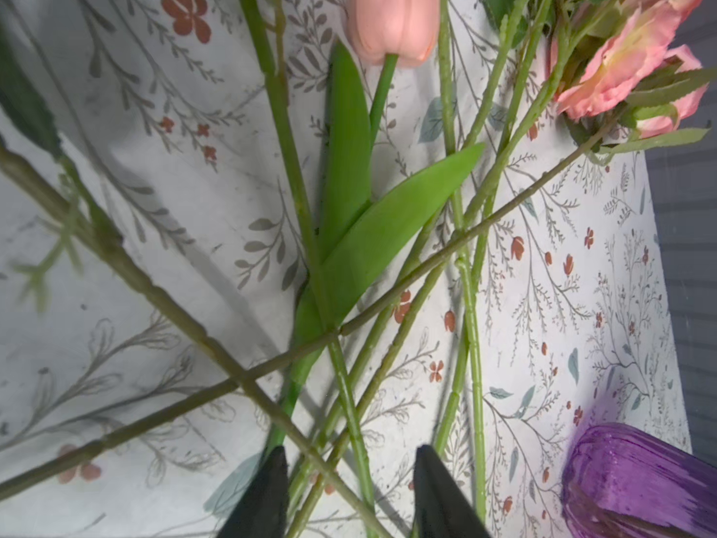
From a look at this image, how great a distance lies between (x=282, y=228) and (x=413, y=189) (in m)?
0.051

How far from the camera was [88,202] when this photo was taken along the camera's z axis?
8.9cm

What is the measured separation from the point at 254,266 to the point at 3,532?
0.301ft

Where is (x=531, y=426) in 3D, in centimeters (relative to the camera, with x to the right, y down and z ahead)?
(12.4, 10.7, 23.8)

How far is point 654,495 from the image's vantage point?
0.235m

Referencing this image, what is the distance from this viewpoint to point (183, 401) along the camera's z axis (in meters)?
0.104

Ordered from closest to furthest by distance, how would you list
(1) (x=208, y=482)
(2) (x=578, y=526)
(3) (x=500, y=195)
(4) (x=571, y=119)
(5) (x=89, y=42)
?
(5) (x=89, y=42) → (1) (x=208, y=482) → (3) (x=500, y=195) → (4) (x=571, y=119) → (2) (x=578, y=526)

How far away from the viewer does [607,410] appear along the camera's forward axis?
32.5cm

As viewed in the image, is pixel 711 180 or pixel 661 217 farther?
pixel 661 217

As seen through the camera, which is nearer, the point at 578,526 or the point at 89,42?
the point at 89,42

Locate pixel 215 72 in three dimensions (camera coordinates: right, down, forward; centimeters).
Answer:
(-4.6, -5.9, 10.6)

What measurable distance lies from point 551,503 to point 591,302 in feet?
0.516

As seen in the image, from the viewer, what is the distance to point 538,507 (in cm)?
25.3

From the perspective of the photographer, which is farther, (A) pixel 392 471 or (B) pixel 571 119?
(B) pixel 571 119

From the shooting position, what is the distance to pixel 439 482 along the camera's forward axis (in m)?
0.077

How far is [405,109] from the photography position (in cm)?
15.4

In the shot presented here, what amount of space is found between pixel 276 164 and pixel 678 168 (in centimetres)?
46.4

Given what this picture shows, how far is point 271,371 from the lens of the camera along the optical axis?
11.4 cm

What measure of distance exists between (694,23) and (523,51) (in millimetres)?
242

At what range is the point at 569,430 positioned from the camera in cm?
27.7

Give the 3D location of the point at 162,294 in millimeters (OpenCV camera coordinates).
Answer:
(-60, 7, 100)

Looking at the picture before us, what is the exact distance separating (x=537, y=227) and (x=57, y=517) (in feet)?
0.871

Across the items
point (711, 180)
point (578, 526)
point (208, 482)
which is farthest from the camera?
point (711, 180)
